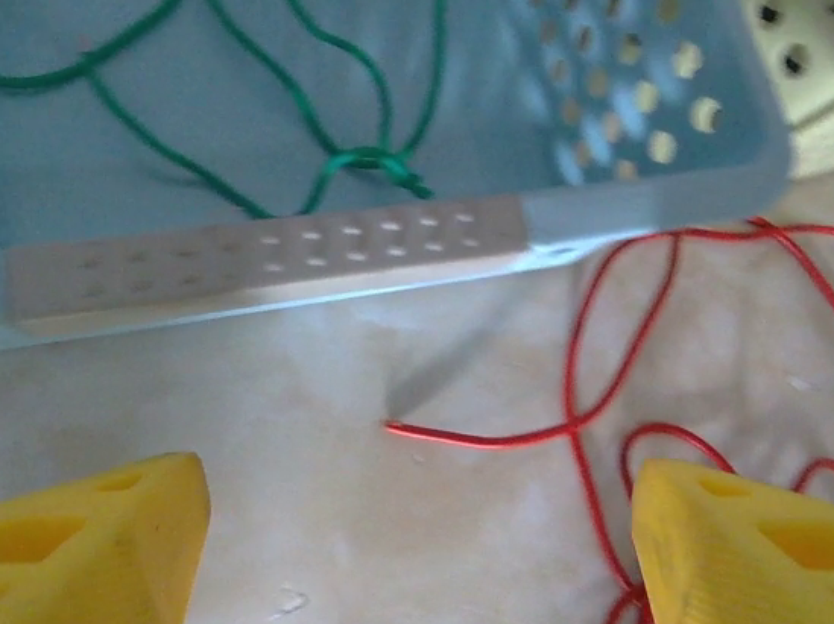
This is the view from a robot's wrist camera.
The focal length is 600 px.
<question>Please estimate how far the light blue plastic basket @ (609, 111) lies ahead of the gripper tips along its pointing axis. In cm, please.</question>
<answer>10.2 cm</answer>
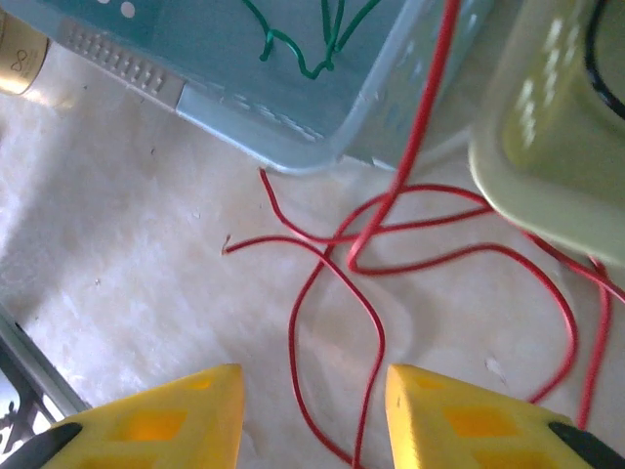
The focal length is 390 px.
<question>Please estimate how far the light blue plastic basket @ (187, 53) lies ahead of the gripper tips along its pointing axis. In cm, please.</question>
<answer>19.1 cm</answer>
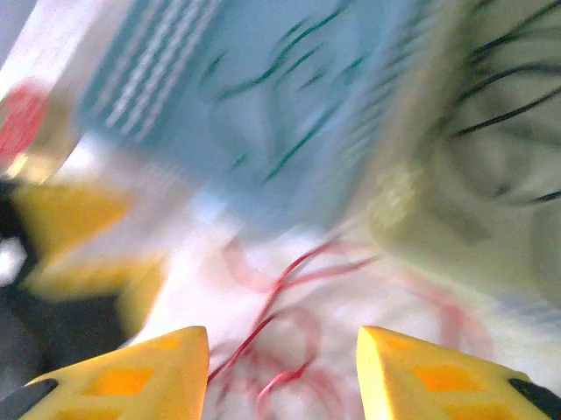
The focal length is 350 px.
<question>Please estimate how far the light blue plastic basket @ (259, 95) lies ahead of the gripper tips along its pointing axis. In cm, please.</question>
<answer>24.4 cm</answer>
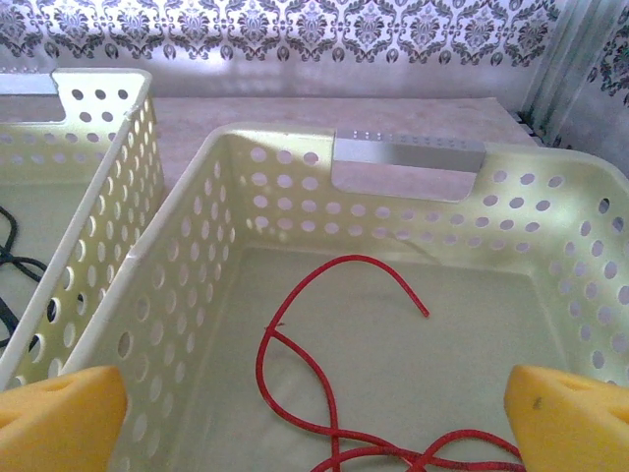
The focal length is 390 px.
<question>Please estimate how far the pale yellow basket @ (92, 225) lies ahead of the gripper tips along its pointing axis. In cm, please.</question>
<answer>8.6 cm</answer>
